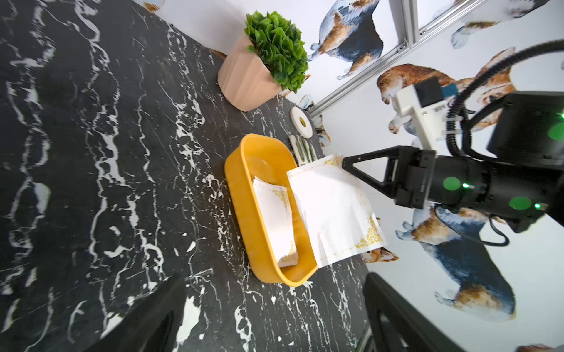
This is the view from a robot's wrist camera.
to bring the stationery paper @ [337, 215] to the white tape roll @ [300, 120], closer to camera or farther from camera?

farther

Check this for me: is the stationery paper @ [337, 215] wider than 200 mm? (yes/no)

no

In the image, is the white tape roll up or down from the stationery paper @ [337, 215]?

up

